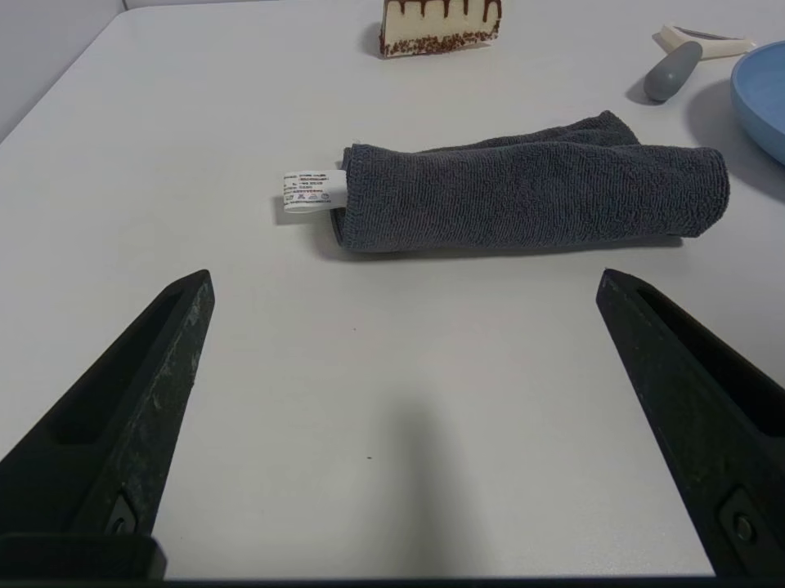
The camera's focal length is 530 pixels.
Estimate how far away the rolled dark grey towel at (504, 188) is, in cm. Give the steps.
Actual size ≈ 20.4 cm
Edge pixels: (286, 211), (725, 166)
Size in pixels = √((725 - 286)² + (211 - 166)²) = 441 px
Distance = focal length × actual size / size in pixels = 530 × 20.4 / 441 = 24.5 cm
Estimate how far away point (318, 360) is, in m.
0.214
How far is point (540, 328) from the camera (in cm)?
22.0
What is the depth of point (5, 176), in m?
0.321
